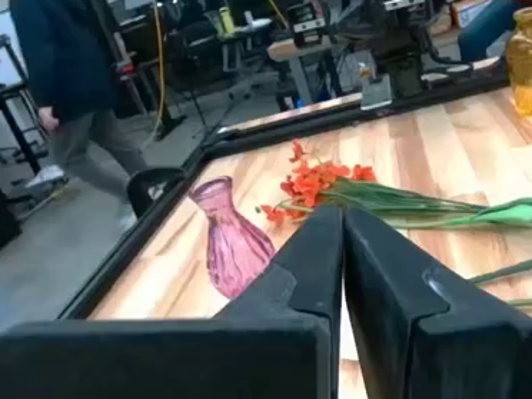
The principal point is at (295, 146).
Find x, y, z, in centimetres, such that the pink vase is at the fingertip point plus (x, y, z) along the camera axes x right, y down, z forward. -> (-5.7, 7.0, 27.4)
